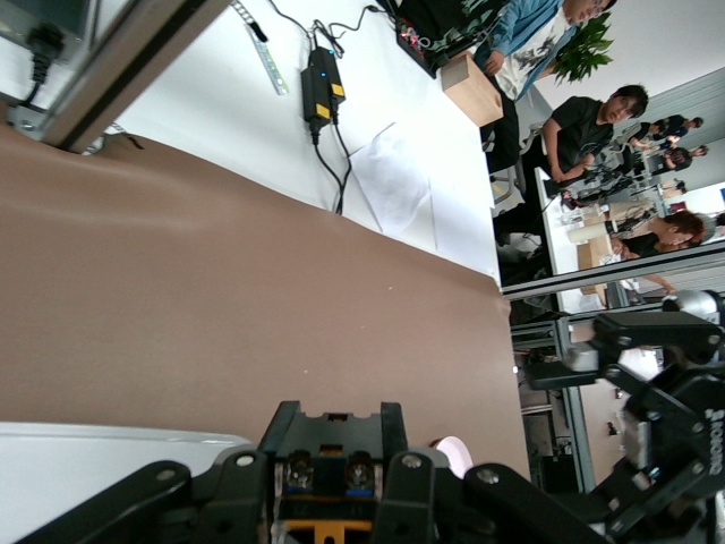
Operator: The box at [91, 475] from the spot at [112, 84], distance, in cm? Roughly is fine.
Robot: They're about 31 cm apart.
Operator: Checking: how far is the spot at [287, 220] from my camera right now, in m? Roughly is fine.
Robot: Close to 0.71 m.
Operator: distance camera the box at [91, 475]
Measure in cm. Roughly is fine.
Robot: I'd estimate 30 cm.
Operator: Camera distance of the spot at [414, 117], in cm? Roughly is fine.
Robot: Close to 117 cm.
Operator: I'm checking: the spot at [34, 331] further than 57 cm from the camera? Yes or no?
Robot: No
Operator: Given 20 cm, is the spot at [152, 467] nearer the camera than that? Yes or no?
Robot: Yes
